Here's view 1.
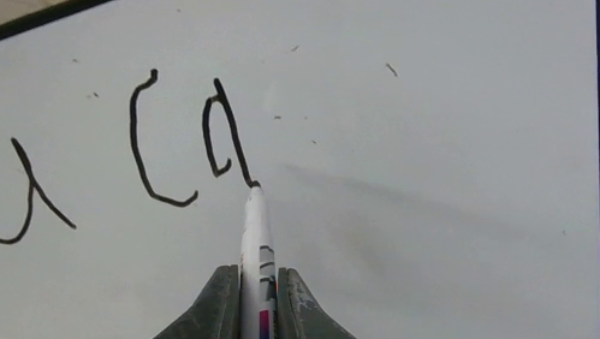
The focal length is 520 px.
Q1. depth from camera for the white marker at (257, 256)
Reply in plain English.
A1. Around 5.5 inches.

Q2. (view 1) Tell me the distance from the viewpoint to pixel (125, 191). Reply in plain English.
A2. I'd say 9.0 inches.

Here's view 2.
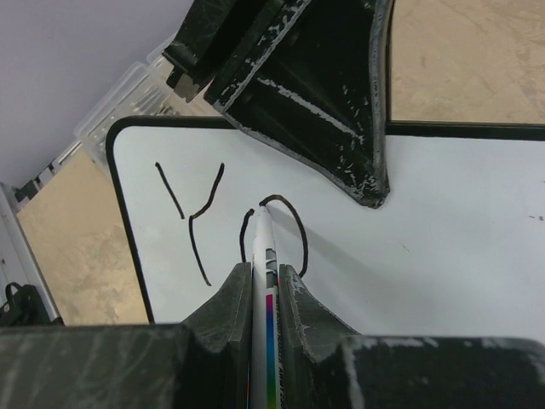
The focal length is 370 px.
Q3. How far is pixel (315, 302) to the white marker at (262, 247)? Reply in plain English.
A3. It comes to 2.1 inches.

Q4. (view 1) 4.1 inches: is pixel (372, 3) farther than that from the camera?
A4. Yep.

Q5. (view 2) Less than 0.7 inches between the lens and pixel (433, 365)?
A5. Nope.

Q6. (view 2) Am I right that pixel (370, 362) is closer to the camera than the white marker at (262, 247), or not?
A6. Yep.

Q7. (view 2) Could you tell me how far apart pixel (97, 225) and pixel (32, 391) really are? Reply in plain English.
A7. Roughly 19.6 inches in a straight line.

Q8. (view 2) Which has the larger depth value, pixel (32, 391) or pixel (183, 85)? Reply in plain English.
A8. Probably pixel (183, 85).

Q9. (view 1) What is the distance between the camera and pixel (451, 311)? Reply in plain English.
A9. Approximately 10.1 inches.

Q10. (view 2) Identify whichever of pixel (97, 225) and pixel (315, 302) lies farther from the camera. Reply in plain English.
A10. Probably pixel (97, 225).

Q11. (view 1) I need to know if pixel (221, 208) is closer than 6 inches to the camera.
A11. Nope.

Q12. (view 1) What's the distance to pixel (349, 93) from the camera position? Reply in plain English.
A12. Estimated at 8.2 inches.

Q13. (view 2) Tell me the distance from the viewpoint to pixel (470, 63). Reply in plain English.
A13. Roughly 15.0 inches from the viewpoint.

